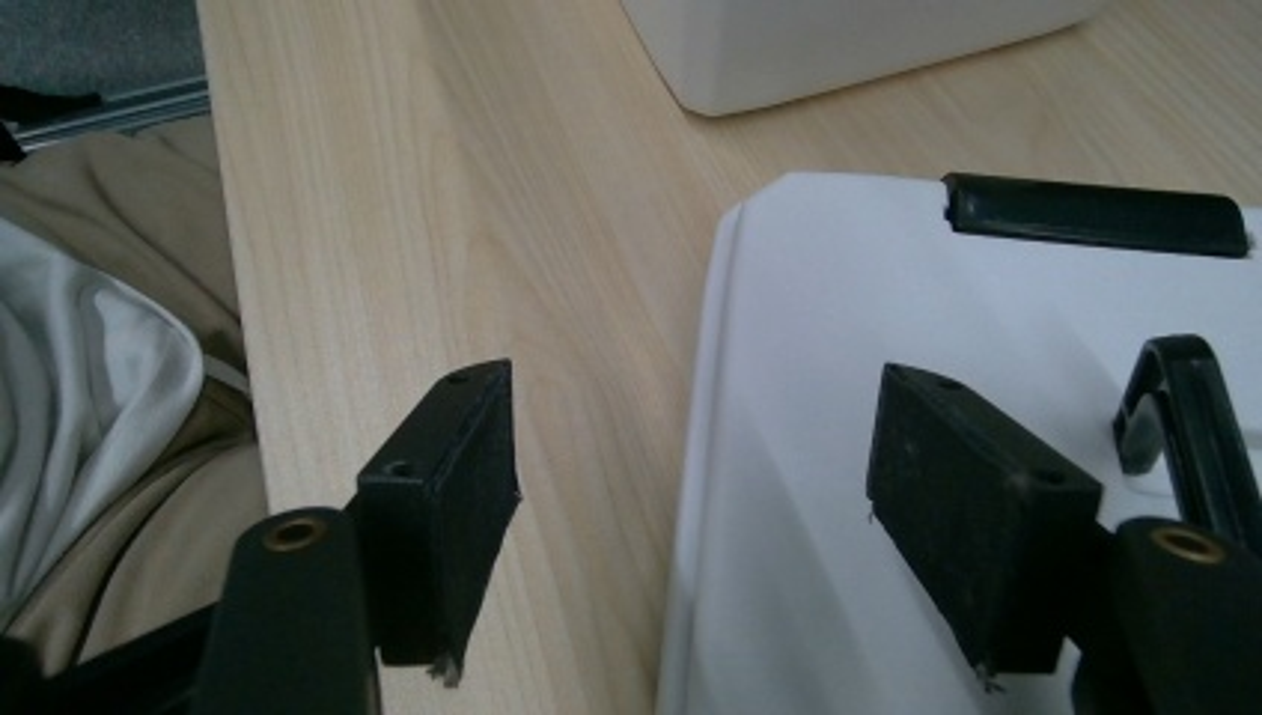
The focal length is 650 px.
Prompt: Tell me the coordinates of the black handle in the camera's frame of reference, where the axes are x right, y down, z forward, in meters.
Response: (0.076, 0.005, 0.088)

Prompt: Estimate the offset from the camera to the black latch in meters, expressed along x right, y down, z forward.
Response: (0.113, -0.035, 0.156)

